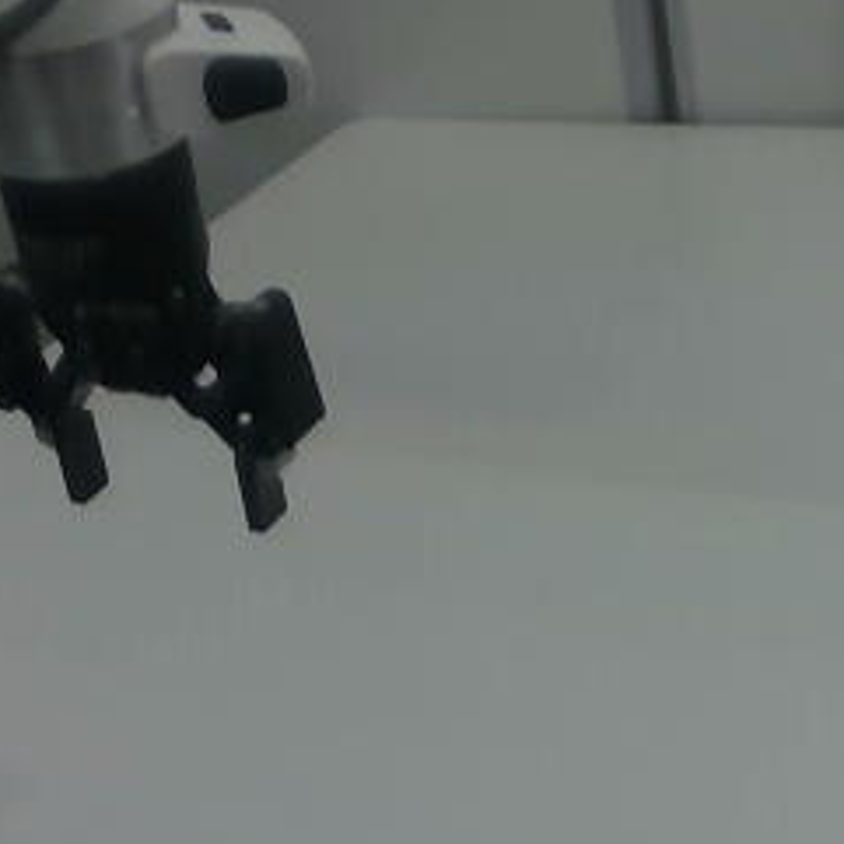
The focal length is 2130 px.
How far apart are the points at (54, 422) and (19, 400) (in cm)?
1.9
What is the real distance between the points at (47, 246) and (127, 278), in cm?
3.2
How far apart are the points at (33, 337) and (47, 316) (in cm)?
3.7
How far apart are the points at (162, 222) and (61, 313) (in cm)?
7.6
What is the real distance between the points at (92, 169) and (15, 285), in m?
0.099
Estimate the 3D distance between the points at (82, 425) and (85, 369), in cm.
5.0
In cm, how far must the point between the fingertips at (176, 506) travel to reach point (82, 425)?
5.4
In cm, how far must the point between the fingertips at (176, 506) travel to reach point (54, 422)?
6.3
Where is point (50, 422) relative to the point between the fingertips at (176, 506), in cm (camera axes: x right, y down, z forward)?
-5.2, -3.5, -1.2
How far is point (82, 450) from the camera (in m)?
0.919
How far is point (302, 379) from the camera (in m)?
0.852
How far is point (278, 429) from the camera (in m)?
0.846
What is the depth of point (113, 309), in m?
0.851
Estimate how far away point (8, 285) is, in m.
0.880
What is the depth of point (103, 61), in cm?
76.6
